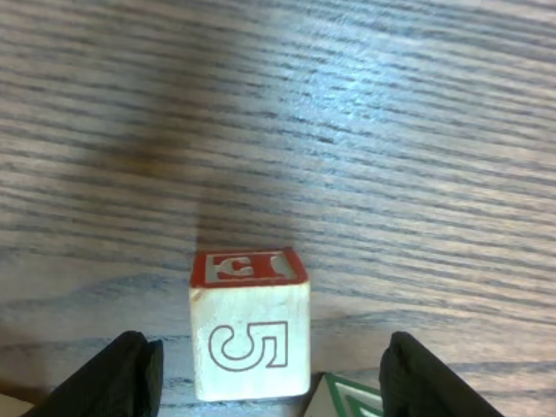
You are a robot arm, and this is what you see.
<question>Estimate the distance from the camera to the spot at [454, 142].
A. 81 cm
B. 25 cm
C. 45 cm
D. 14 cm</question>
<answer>D.</answer>
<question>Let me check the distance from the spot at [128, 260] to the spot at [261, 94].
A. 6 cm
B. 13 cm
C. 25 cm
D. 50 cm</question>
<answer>A.</answer>
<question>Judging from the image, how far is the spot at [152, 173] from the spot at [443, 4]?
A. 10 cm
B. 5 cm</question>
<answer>A.</answer>
